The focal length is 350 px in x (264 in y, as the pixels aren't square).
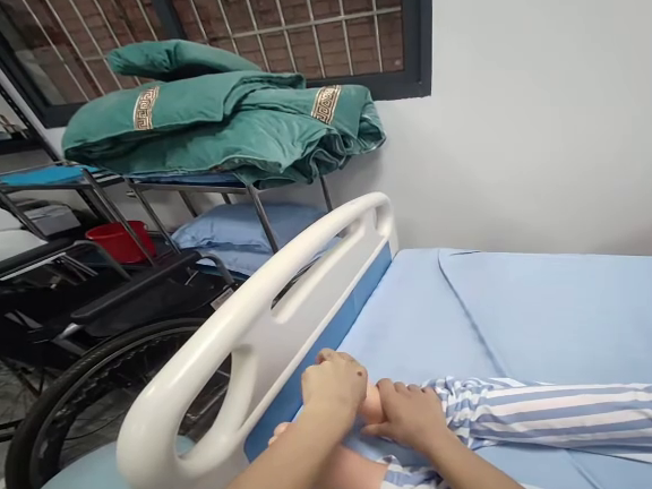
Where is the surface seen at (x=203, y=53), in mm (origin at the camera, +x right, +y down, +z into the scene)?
(-321, -675, 1190)

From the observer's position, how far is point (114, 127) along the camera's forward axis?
47.95 inches

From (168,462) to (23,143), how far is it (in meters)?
2.386

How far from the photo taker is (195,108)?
3.394 feet

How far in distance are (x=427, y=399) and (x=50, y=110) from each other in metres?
2.380

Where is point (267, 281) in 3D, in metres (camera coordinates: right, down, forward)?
(-0.071, 0.065, 0.455)

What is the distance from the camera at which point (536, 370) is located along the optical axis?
1.631 feet

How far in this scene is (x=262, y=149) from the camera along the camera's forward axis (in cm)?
96.9

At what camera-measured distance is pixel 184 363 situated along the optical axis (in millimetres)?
343

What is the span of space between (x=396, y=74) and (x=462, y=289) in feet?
3.151

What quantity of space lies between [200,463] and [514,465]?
38.1cm

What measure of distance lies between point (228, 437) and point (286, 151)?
86.0 centimetres

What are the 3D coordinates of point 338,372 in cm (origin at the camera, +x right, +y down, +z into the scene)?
(1.3, 18.9, 36.6)

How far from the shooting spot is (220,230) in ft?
5.028

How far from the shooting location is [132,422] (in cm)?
30.0

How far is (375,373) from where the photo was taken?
54.6 cm

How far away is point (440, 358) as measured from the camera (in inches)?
22.04
